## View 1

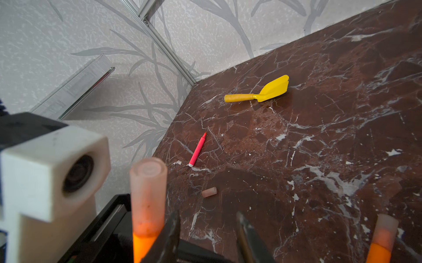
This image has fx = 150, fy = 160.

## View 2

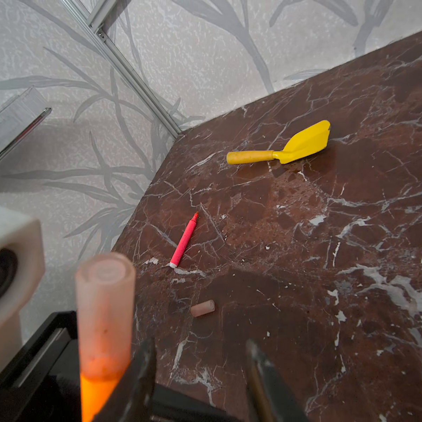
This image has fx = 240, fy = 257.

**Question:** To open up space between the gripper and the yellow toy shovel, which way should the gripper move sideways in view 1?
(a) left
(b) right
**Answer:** (a)

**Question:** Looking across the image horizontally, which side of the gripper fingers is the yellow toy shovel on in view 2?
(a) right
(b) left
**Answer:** (a)

